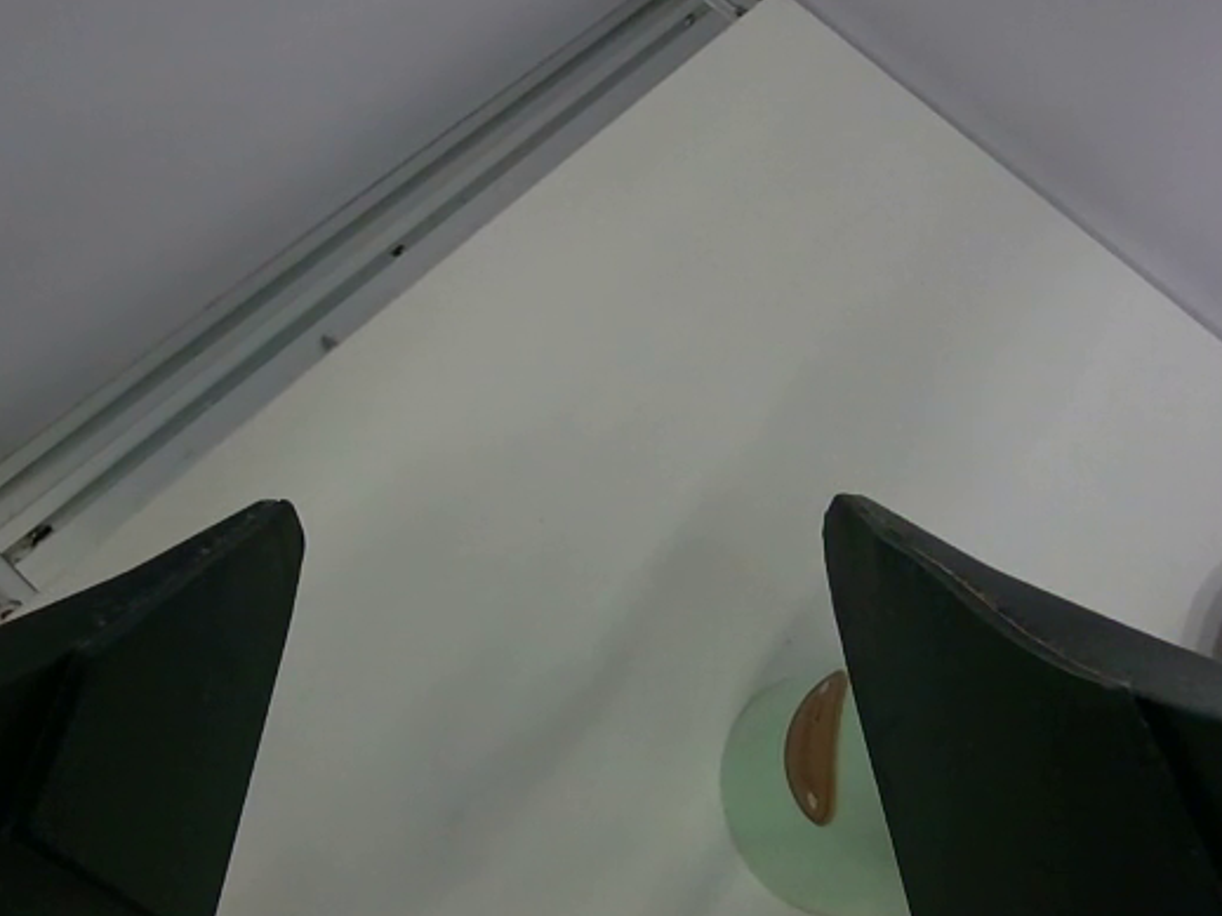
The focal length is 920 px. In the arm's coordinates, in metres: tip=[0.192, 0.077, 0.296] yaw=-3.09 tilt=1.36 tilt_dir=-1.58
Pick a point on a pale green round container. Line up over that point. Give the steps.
Pale green round container: pixel (832, 872)
Going straight down, the gripper lands at: (391, 743)
Error right in the image ~ 0.163 m
Error up in the image ~ -0.049 m
Image right, in the arm's axes = (cos(yaw), sin(yaw)) = (cos(-3.09), sin(-3.09)) = (-0.999, -0.052)
Image up, in the arm's axes = (-sin(yaw), cos(yaw)) = (0.052, -0.999)
Move = error right * image right + error up * image up = 0.163 * (-0.999, -0.052) + (-0.049) * (0.052, -0.999) = (-0.165, 0.040) m
Goal = tip + move = (0.192, 0.077) + (-0.165, 0.040) = (0.027, 0.117) m
Length of the move = sqrt((-0.165)**2 + 0.040**2) = 0.170 m
Already lined up (within 0.02 m)? 0.170 >= 0.02, so no
